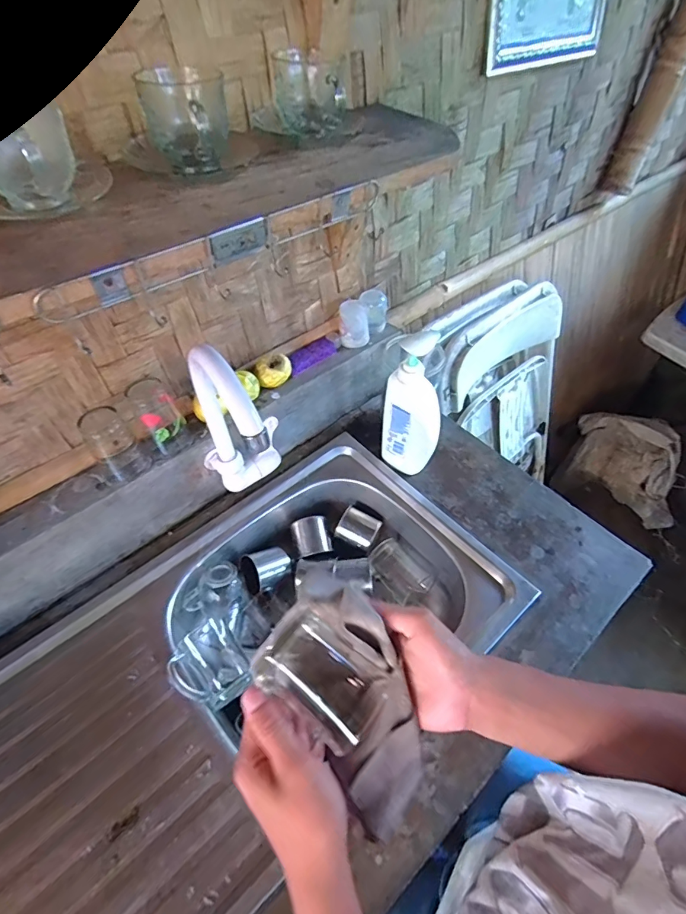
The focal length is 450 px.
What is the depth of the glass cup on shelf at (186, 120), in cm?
43.1
